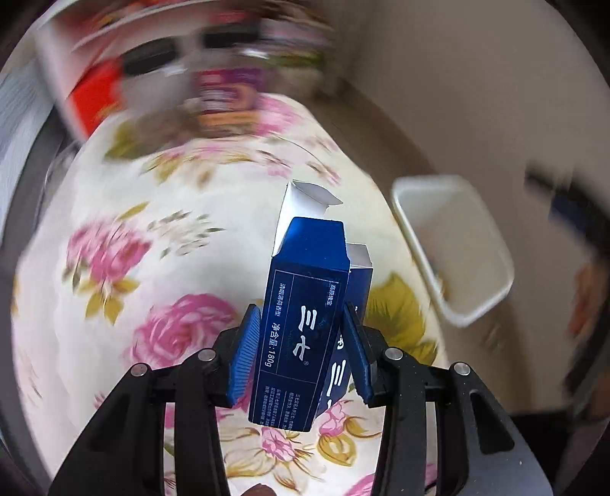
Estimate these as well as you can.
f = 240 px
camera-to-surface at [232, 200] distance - 27.0 centimetres
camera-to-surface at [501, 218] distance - 47.8 centimetres
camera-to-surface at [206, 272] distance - 22.9 centimetres
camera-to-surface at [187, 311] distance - 21.0 centimetres
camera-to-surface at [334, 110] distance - 83.5 centimetres
